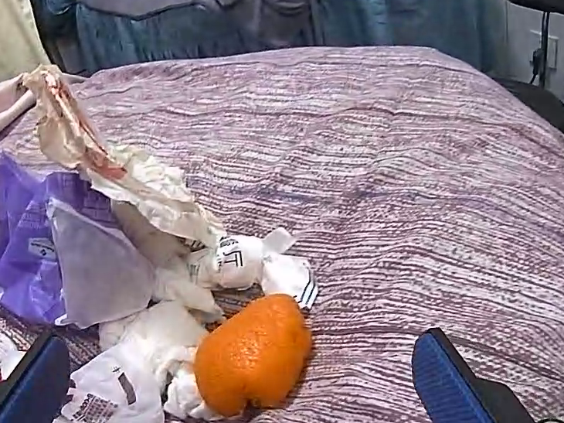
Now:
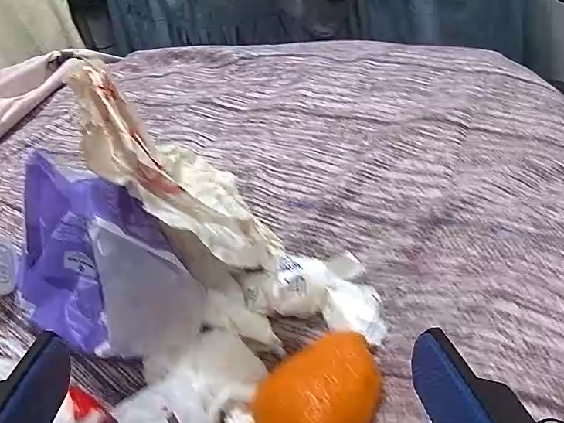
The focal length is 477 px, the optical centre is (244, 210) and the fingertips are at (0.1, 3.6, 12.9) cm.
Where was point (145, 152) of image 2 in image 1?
[92, 138]
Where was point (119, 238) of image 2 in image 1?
[72, 215]
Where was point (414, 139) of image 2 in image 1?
[343, 127]
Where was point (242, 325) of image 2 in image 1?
[187, 298]
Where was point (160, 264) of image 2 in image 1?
[110, 240]
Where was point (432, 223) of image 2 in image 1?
[356, 197]
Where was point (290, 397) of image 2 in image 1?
[225, 351]
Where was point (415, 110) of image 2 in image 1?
[347, 102]
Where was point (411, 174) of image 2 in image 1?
[339, 157]
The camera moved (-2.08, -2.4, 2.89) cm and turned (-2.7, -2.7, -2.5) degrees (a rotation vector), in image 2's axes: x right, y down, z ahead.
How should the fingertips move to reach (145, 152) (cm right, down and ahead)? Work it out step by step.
In image 1: (92, 138)
Lens distortion: small
Without the rotation = (92, 138) rotated by (2.7, 2.7, 2.5) degrees = (119, 110)
Parallax in y = 110 - 152 = -42 px
Pixels from centre = 110 - 210 = -100 px
Depth = (focal length · move down - pixels from centre · move ahead) / parallax = (477 · (-2.4) - (-100) · 2.89) / (-42) = (-1144.8 - (-289)) / (-42) = -855.8 / (-42) = 20.4 cm
Right of the camera = (x - centre x) · depth / focal length = (145 - 244) · 20.4 / 477 = -4.2 cm
Down from the camera = (y - centre y) · depth / focal length = (152 - 210) · 20.4 / 477 = -2.5 cm
Offset = (right, down, depth) - fingertips = (-4.2, -2.5, 20.4) - (0.1, 3.6, 12.9) = (-4.3, -6.1, 7.5) cm
Between the fingers? no
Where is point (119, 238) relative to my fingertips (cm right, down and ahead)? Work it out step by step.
In image 1: (72, 215)
Lens distortion: small
Without the rotation = (72, 215) rotated by (2.7, 2.7, 2.5) degrees = (97, 186)
Parallax in y = 186 - 238 = -52 px
Pixels from centre = 186 - 210 = -24 px
Depth = (focal length · move down - pixels from centre · move ahead) / parallax = (477 · (-2.4) - (-24) · 2.89) / (-52) = (-1144.8 - (-69.36)) / (-52) = -1075.44 / (-52) = 20.7 cm
Right of the camera = (x - centre x) · depth / focal length = (119 - 244) · 20.7 / 477 = -5.4 cm
Down from the camera = (y - centre y) · depth / focal length = (238 - 210) · 20.7 / 477 = 1.2 cm
Offset = (right, down, depth) - fingertips = (-5.4, 1.2, 20.7) - (0.1, 3.6, 12.9) = (-5.5, -2.4, 7.8) cm
Between the fingers? no
